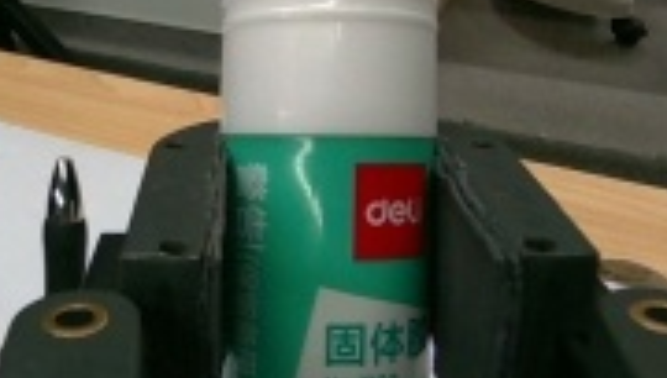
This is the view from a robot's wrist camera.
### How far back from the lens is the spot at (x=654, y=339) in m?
0.07 meters

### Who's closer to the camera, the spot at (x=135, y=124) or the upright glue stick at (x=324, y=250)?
the upright glue stick at (x=324, y=250)

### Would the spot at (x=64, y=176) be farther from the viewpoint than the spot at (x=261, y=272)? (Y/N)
Y

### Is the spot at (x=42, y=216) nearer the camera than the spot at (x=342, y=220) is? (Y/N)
N

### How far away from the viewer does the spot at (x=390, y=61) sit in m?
0.09 meters

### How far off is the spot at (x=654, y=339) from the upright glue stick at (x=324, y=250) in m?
0.03 meters

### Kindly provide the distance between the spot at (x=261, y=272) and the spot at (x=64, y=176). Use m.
0.13 meters

